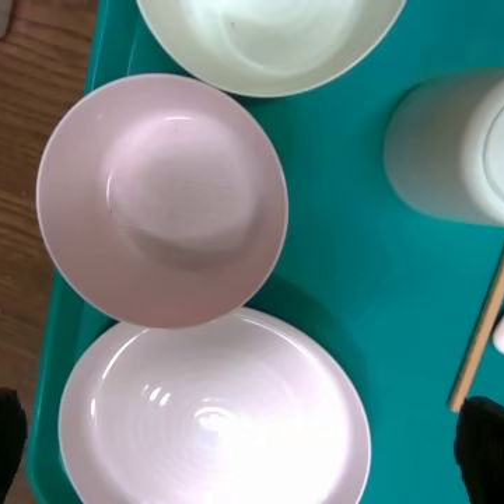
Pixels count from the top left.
The thin wooden stick at (466, 371): nearer than 40 cm to the end effector's fingertips?
A. Yes
B. No
-> A.
